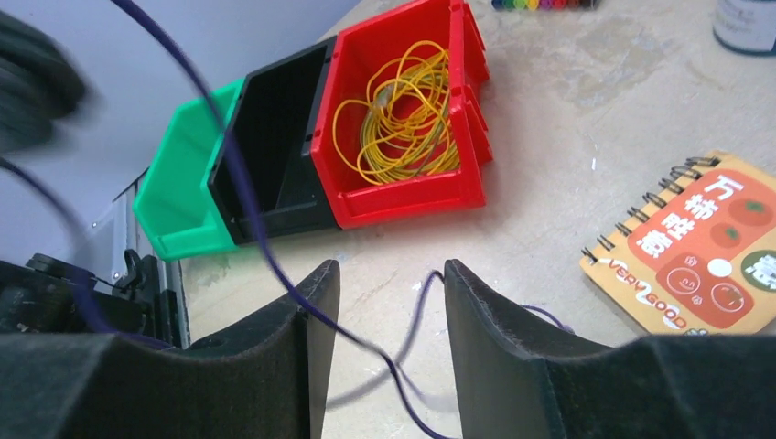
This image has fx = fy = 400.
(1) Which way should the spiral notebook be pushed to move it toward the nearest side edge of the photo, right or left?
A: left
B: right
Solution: B
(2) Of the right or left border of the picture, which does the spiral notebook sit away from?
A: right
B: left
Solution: B
